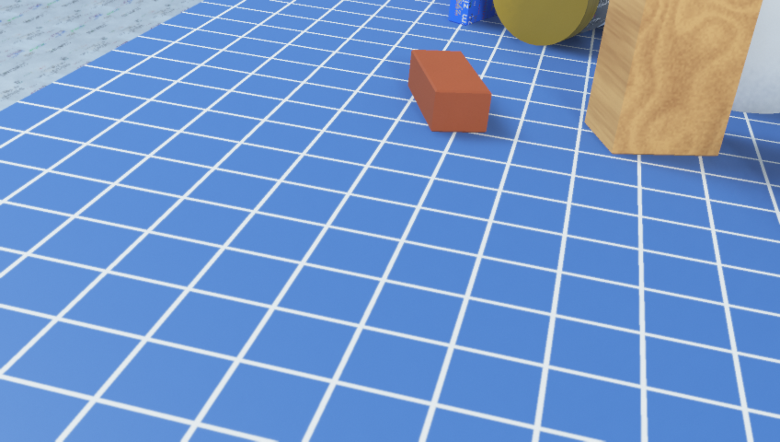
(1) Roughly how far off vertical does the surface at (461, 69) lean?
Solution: 90 deg
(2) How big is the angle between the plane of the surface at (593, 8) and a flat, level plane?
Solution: 81 deg
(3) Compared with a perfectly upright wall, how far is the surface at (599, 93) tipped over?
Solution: 0 deg
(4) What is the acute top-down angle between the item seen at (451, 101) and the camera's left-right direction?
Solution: 81 deg
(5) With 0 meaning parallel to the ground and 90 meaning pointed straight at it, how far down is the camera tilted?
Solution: 28 deg
